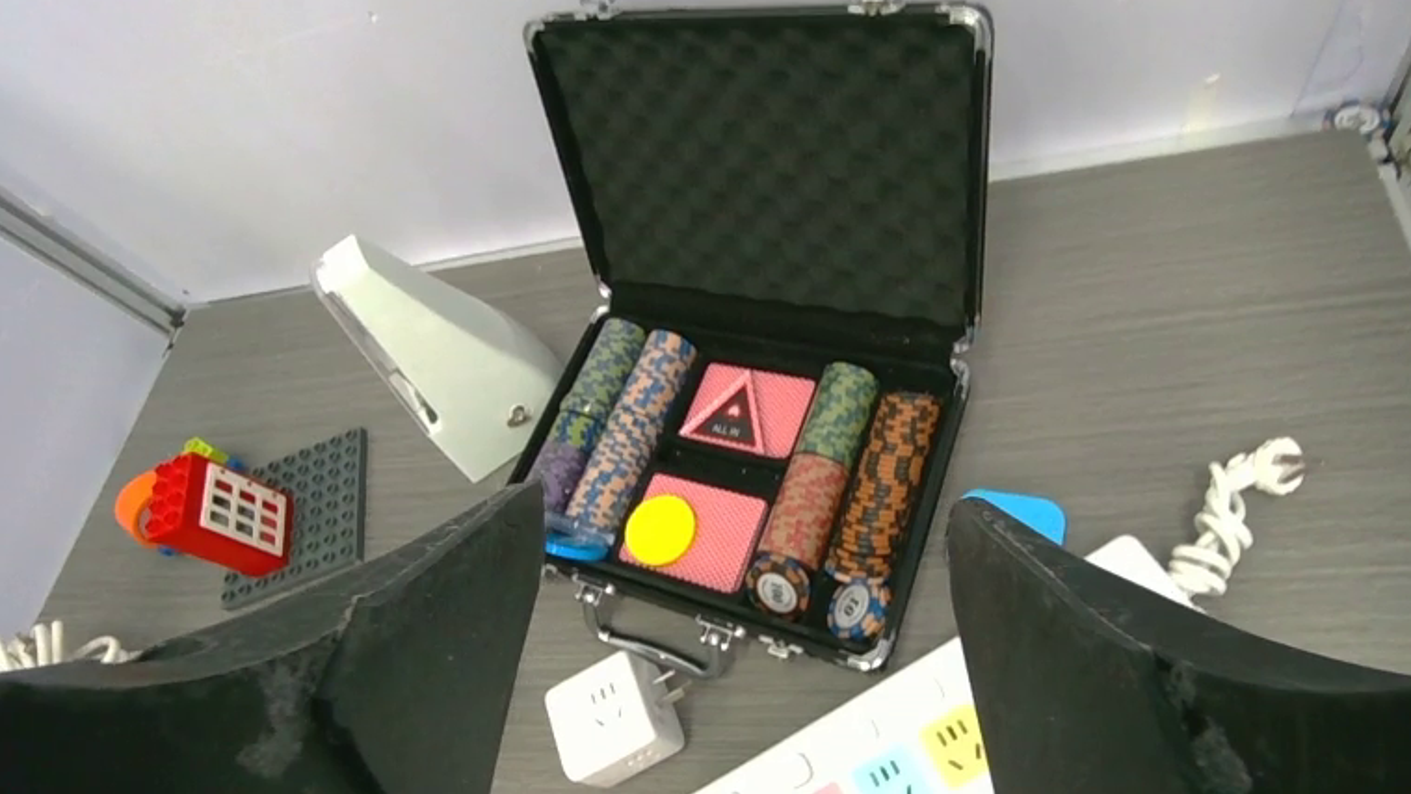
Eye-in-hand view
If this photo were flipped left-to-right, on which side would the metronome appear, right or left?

right

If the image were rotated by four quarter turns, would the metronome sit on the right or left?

left

